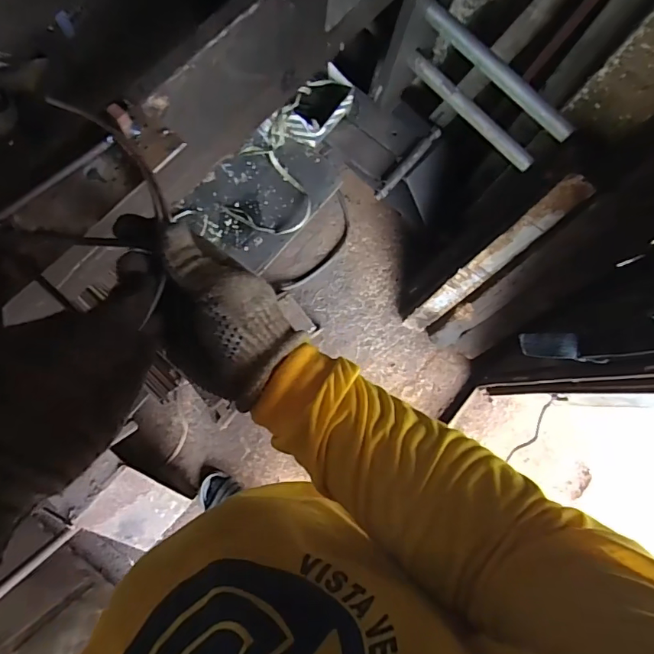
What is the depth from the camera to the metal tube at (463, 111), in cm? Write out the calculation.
Edges: (410, 57), (529, 166)
Real span across the line of sight ≈ 25.7 cm
Span in pixels = √((529 − 410)² + (166 − 57)²) = 161 px
Focal length ≈ 470 px
Depth = focal length × real span ÷ span in pixels = 470 × 25.7 ÷ 161 = 75.0 cm
